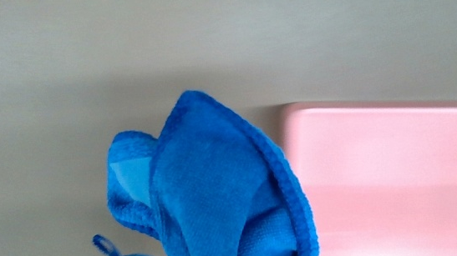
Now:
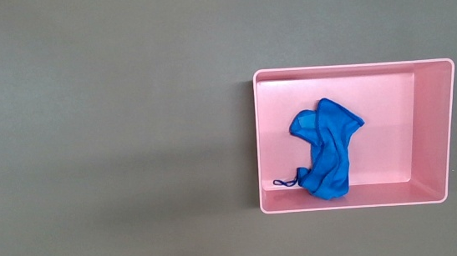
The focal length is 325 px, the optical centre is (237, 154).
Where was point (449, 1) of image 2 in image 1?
out of view
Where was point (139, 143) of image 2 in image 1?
[96, 193]
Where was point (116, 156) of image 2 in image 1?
[59, 209]
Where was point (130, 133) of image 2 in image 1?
[80, 176]
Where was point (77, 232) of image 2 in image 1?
out of view
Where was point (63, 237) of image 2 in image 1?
out of view
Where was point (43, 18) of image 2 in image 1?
out of view
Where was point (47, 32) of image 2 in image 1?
out of view
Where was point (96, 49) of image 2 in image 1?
[14, 36]
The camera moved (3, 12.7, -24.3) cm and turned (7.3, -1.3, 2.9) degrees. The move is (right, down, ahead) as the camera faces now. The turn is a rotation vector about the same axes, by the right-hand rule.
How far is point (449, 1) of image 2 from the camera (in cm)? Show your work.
Same point in image 1: out of view, so can't triangulate
Depth by eye ≈ 58.1 cm
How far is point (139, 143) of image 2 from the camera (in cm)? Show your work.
Same point in image 1: (96, 193)
Lens distortion: small
Corrected for the turn = (96, 193) rotated by (-7.3, 1.3, -2.9) degrees = (105, 242)
Disparity in y = 242 - 143 = 99 px
Pixels from centre = 242 - 154 = 88 px
Depth = (focal length × move down - pixels from centre × move ahead) / disparity = (325 × 12.7 - 88 × (-24.3)) / 99 = (4127.5 - (-2138.4)) / 99 = 6265.9 / 99 = 63.3 cm
